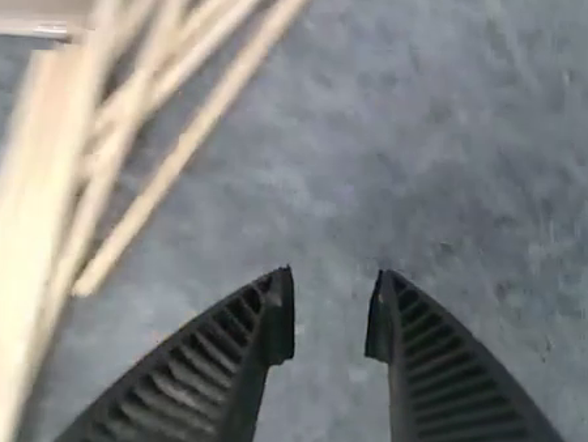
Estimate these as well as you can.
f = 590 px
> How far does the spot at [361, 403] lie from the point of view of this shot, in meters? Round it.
0.20
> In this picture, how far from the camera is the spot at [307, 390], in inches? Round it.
8
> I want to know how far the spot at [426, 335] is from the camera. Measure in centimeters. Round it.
11
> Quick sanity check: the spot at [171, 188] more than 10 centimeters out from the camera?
Yes
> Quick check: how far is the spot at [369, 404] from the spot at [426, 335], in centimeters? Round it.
9
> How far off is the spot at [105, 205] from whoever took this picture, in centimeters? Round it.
21
